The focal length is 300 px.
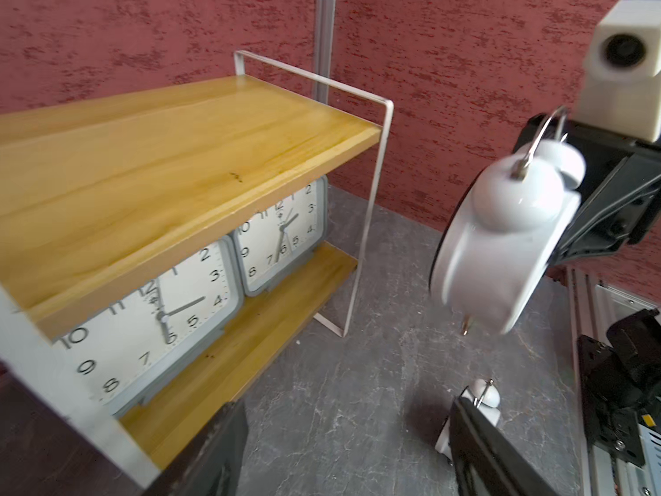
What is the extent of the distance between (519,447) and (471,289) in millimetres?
406

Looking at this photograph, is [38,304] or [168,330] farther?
[168,330]

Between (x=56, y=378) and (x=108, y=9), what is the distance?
439 mm

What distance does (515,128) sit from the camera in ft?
2.040

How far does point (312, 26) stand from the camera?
0.707 meters

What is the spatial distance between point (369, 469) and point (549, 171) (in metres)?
0.389

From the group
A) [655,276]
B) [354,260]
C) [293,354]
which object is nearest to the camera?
[354,260]

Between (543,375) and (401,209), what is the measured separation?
517 mm

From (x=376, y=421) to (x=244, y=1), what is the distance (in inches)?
26.72

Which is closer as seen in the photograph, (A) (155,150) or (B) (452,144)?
(A) (155,150)

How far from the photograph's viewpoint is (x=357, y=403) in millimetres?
431

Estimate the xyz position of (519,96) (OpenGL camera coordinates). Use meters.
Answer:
(0.392, 0.294, -0.592)

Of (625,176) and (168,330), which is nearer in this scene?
(625,176)

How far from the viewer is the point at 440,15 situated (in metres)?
0.598

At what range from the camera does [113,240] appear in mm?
146

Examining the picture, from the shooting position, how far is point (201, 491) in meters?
0.072

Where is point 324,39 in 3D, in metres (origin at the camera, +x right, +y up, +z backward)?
(-0.012, 0.482, -0.729)

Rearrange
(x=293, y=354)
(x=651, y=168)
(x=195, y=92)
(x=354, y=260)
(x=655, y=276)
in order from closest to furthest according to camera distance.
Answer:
(x=651, y=168) → (x=195, y=92) → (x=354, y=260) → (x=293, y=354) → (x=655, y=276)

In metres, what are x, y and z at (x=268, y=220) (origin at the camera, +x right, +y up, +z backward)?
(-0.066, 0.028, -0.325)

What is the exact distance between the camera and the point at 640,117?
174mm

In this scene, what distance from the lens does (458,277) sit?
0.149m

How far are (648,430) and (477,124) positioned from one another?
593 millimetres

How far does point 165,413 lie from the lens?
25.3cm
